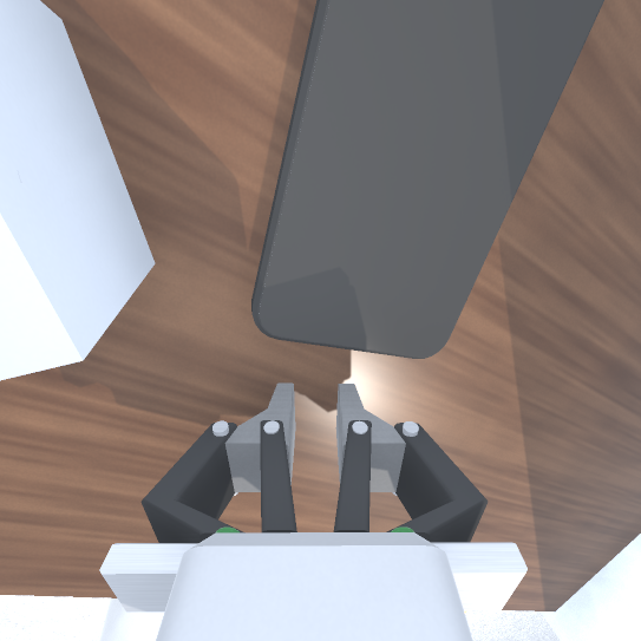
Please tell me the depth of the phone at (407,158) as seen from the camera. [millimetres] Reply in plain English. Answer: It's roughly 93 mm from the lens.
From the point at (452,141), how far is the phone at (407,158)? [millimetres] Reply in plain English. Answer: About 14 mm apart.
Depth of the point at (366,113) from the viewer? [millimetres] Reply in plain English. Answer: Depth: 85 mm.
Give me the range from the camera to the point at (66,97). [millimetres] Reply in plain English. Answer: 64 mm, roughly.
